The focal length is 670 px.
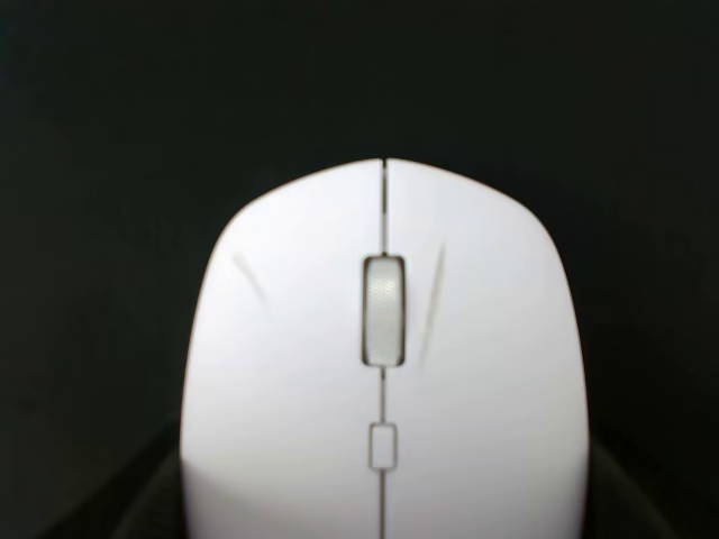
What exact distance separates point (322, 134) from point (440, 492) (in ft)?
0.231

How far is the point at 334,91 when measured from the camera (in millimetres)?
130

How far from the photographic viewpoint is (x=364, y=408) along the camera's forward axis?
96 millimetres

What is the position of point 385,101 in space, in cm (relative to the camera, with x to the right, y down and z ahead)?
(0.5, -3.3, 13.0)

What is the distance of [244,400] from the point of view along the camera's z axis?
3.84 inches

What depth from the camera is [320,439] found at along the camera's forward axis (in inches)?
3.76

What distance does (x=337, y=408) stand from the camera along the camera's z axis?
0.315 feet

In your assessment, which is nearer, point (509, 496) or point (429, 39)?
point (509, 496)

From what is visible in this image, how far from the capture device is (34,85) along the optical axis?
13.6 cm

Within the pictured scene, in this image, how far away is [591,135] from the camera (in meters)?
0.127

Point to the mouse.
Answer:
(382, 383)

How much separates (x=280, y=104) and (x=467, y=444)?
7.4 cm

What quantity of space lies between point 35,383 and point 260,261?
66 millimetres

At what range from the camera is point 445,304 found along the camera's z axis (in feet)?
0.321

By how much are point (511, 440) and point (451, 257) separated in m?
0.027

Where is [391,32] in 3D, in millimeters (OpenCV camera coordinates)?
(6, -46, 129)

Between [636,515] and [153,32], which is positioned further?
[153,32]
